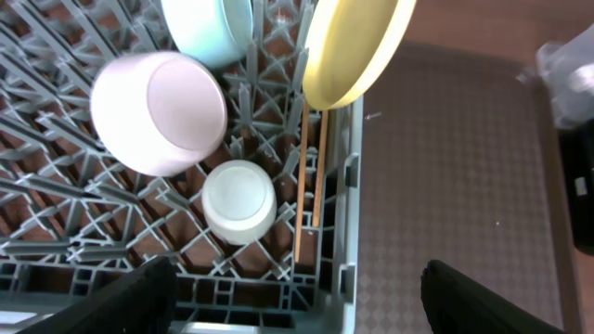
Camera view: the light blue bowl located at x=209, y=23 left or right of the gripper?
Measured against the claw, the light blue bowl located at x=209, y=23 lies left.
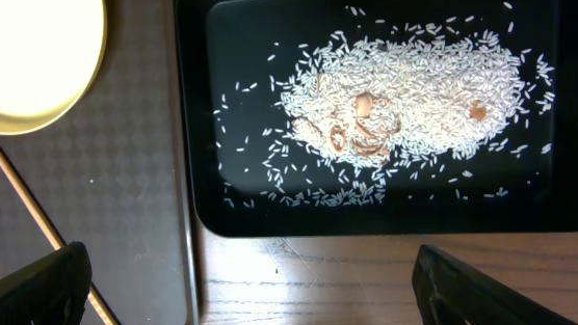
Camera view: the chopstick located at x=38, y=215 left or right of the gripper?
Measured against the claw, the chopstick located at x=38, y=215 lies left.
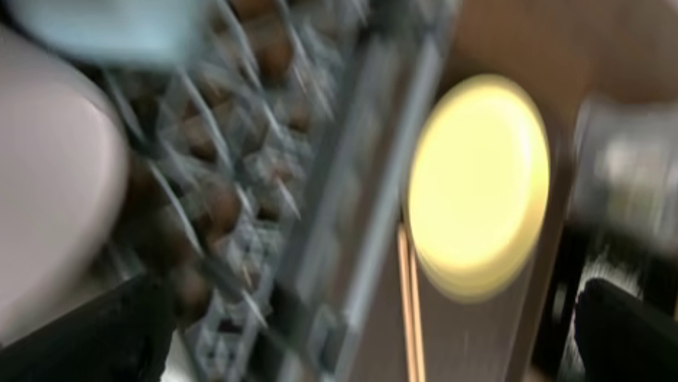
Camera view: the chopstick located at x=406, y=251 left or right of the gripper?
Measured against the claw, the chopstick located at x=406, y=251 lies right.
